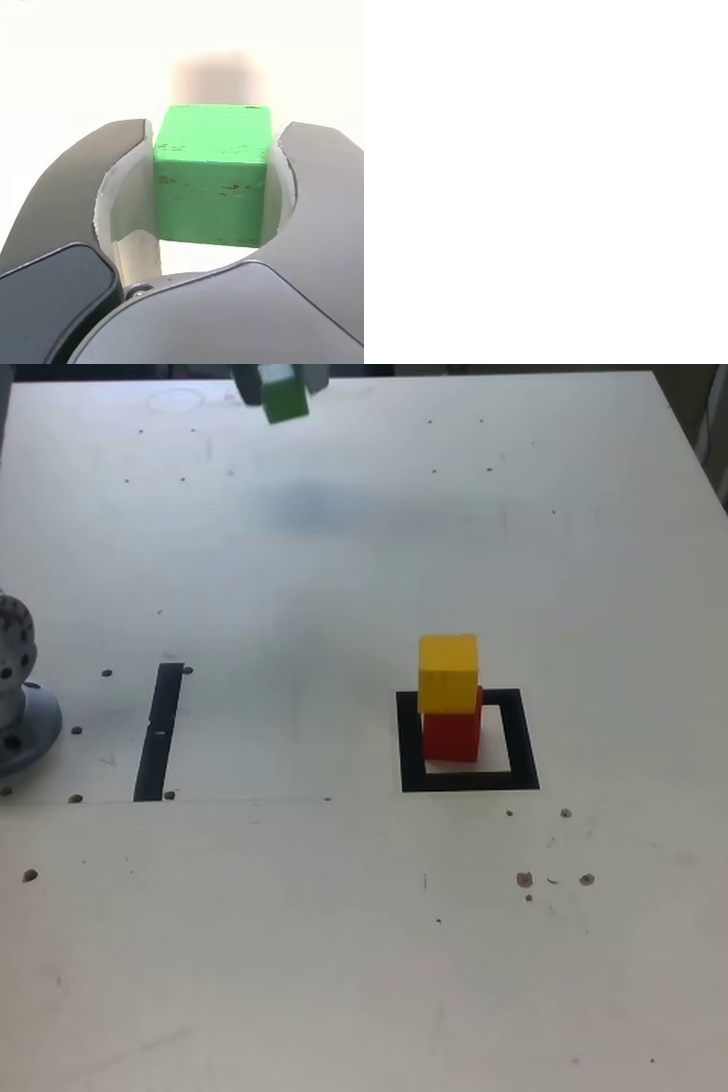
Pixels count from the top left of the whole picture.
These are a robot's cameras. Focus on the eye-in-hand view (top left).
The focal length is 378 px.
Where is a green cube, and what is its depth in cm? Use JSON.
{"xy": [211, 198], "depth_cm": 11.3}
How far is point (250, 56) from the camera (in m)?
0.225
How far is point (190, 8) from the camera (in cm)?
21.2
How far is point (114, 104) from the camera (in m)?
0.249
